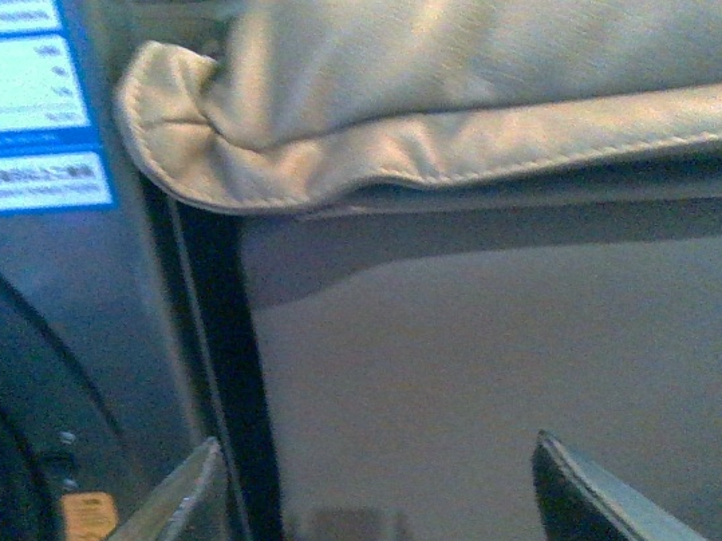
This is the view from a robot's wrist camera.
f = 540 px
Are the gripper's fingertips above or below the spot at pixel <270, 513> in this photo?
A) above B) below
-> A
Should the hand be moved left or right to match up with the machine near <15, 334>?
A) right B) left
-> B
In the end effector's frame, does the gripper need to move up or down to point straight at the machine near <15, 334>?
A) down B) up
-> A
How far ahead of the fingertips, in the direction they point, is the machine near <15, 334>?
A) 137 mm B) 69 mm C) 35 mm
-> A
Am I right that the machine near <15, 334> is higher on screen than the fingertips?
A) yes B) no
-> A
